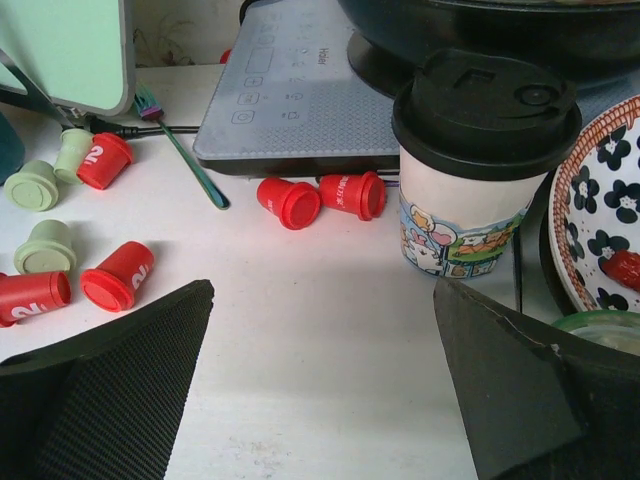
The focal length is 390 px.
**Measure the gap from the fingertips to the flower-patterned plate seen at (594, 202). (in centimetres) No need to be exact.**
~19 cm

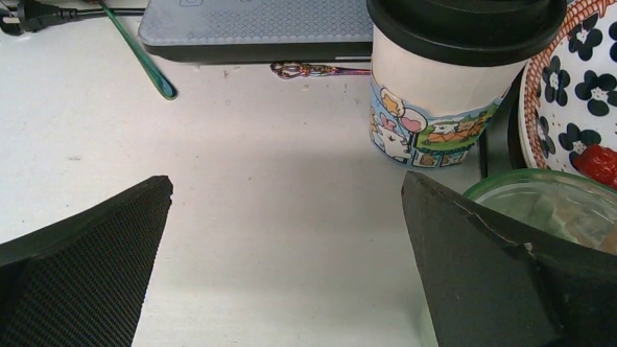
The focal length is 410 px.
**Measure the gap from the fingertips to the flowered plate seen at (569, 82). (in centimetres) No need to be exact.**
~19 cm

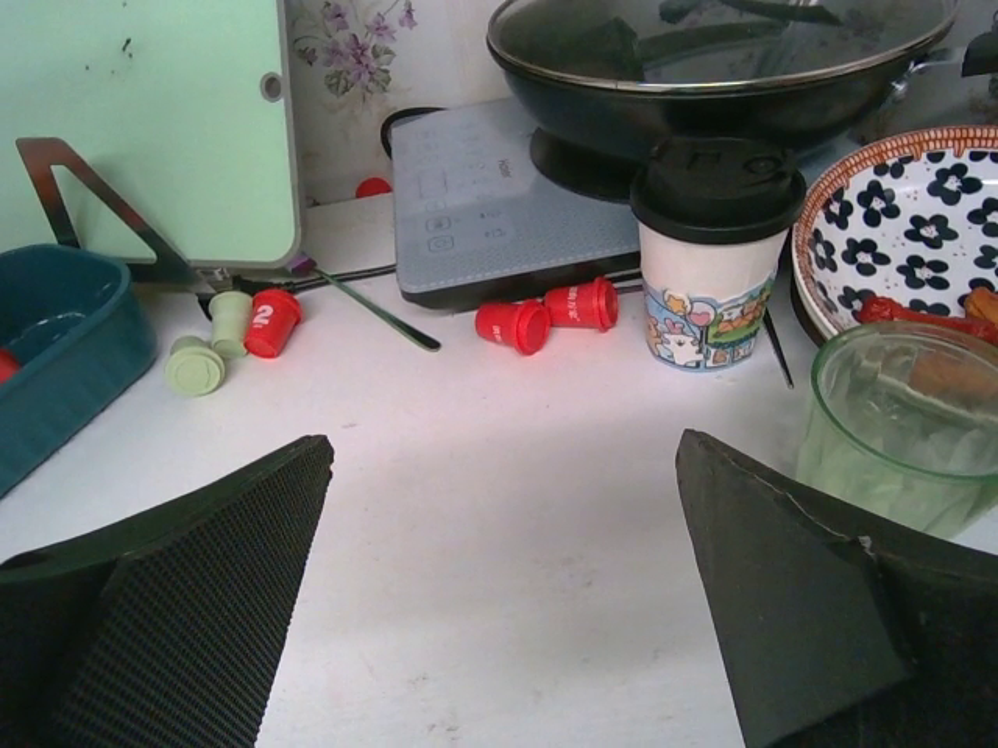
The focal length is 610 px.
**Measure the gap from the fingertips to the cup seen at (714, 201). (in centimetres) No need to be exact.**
~21 cm

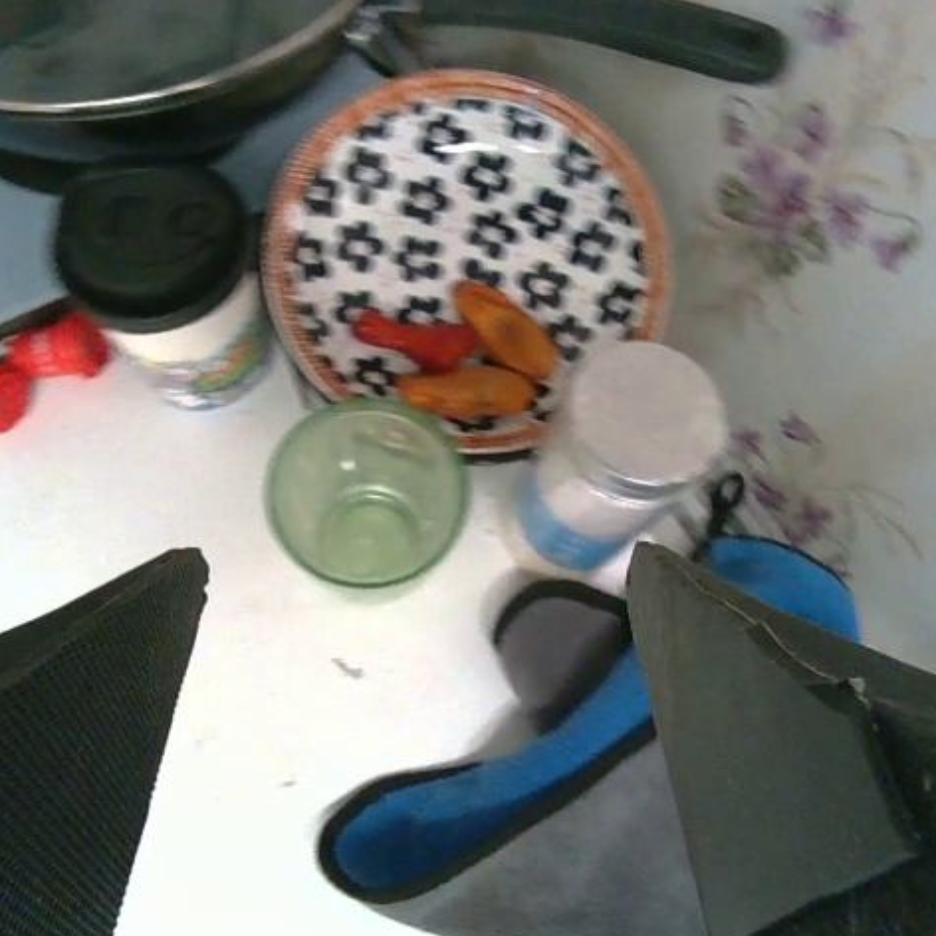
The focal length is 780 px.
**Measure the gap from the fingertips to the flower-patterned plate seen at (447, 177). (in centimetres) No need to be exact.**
~33 cm

